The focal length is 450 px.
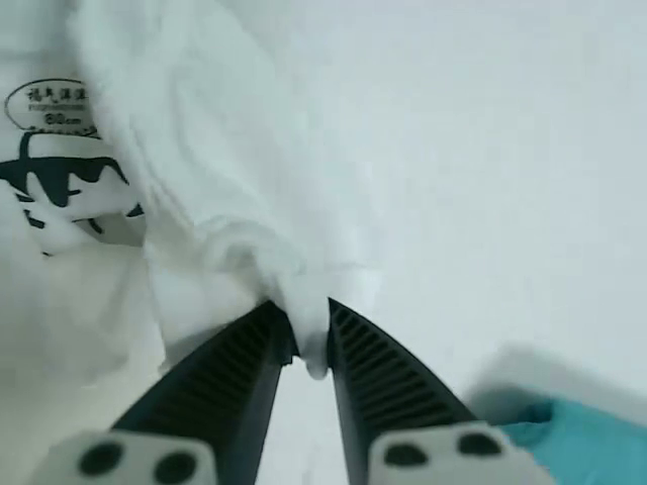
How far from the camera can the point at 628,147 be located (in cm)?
18.6

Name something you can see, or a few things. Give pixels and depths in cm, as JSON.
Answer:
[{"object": "white shirt", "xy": [173, 193], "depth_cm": 13.6}]

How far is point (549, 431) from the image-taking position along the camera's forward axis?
184mm

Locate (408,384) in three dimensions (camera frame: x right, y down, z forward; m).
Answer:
(0.016, 0.030, 0.095)

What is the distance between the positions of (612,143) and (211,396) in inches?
7.13

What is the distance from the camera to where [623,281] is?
20.0 centimetres

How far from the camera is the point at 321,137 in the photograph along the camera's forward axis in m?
0.175

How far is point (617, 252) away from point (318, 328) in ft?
0.474

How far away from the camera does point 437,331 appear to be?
7.82 inches

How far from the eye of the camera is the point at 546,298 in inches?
7.85

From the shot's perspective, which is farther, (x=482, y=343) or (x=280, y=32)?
(x=482, y=343)

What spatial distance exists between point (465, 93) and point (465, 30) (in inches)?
0.88

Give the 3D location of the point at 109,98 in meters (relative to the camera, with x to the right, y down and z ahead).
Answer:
(-0.065, -0.042, 0.132)

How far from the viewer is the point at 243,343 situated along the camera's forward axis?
110 millimetres

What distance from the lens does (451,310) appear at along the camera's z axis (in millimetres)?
197

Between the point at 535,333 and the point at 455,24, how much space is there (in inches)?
5.25
